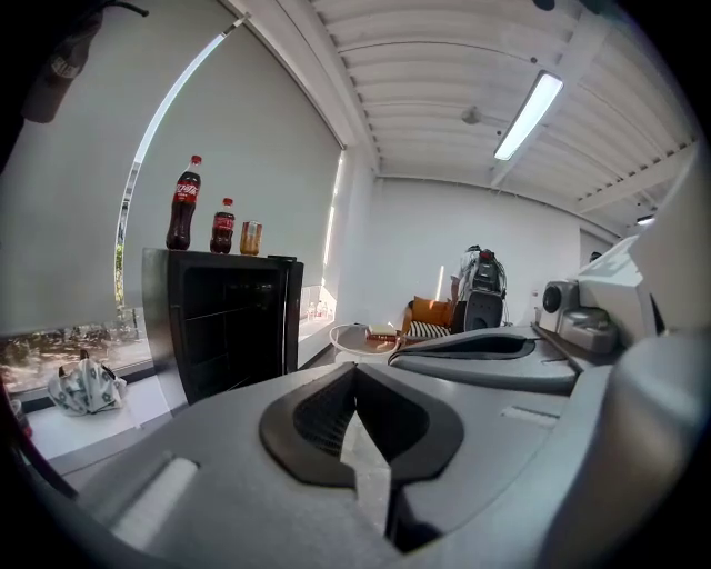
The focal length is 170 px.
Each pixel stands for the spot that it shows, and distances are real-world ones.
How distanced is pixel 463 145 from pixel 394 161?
114.3 cm

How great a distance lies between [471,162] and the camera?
6.266 feet

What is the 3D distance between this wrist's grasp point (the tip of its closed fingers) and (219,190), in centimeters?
109.2

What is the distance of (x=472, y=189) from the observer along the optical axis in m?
2.224

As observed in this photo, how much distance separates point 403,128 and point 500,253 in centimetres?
234.0

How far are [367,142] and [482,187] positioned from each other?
2.011 m

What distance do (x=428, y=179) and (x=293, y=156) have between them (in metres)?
2.253

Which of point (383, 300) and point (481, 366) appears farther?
point (383, 300)

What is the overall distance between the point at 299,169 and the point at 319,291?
52.19 inches

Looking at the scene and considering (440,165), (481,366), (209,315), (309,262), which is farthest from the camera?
(440,165)

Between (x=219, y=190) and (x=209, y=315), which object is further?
(x=219, y=190)

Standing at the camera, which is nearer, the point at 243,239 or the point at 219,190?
the point at 243,239

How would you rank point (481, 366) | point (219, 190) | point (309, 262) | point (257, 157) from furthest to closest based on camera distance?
1. point (309, 262)
2. point (257, 157)
3. point (219, 190)
4. point (481, 366)

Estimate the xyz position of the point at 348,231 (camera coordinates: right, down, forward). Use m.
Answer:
(-0.070, -0.591, 1.951)

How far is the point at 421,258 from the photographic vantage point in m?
2.542

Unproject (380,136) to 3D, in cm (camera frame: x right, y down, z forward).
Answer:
(36.4, -200.6, 187.5)

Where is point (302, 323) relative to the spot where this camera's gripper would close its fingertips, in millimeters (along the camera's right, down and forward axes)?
(-564, 411, 1631)

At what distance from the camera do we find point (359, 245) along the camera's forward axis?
241.9cm

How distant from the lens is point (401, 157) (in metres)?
2.276

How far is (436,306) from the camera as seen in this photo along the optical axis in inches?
92.56

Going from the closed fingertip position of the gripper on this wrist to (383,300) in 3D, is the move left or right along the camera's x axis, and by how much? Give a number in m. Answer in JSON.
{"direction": "right", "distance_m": 0.486}

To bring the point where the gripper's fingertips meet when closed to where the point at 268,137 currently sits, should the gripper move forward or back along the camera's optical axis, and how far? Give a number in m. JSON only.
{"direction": "forward", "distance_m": 0.754}

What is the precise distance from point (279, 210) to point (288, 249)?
329 millimetres

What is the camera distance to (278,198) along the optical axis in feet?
3.667

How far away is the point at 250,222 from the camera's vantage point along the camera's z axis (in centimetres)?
47.9

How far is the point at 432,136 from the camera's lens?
1.641 metres

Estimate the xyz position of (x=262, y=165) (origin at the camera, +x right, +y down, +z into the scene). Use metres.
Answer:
(-0.610, -0.777, 0.907)
